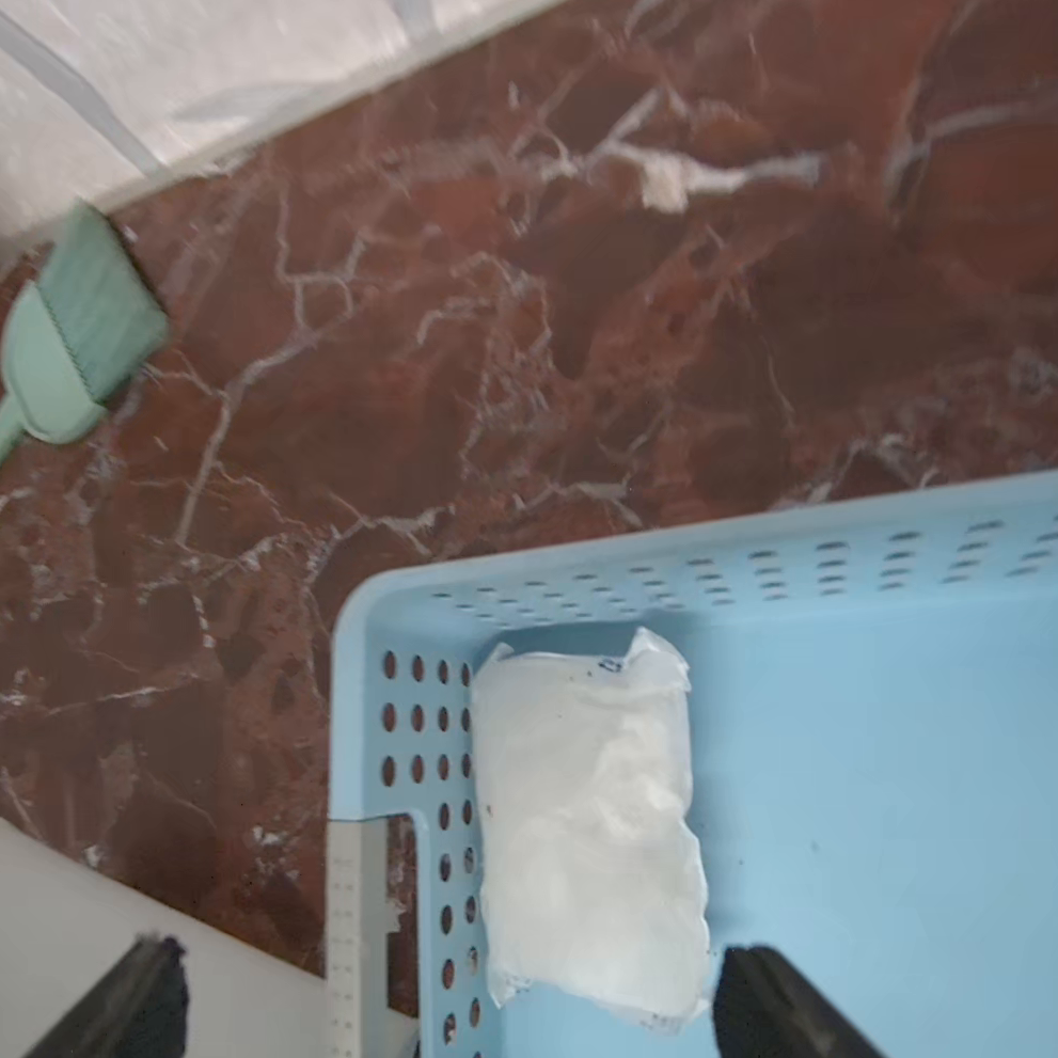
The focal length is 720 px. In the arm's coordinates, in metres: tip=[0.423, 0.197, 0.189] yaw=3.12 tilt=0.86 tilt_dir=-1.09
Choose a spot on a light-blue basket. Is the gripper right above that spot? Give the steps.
Light-blue basket: pixel (1001, 537)
Where the gripper would land: (688, 859)
Gap right in the image ≈ 0.084 m
Gap up in the image ≈ 0.074 m
Image right, in the arm's axes = (cos(yaw), sin(yaw)) = (cos(3.12), sin(3.12)) = (-1.000, 0.022)
Image up, in the arm's axes = (-sin(yaw), cos(yaw)) = (-0.022, -1.000)
Move = gap right * image right + gap up * image up = 0.084 * (-1.000, 0.022) + 0.074 * (-0.022, -1.000) = (-0.086, -0.072) m
Goal = tip + move = (0.423, 0.197) + (-0.086, -0.072) = (0.337, 0.125) m
Distance to move = sqrt((-0.086)^2 + (-0.072)^2) = 0.112 m
Lined up (within 0.02 m)? 0.112 >= 0.02, so no
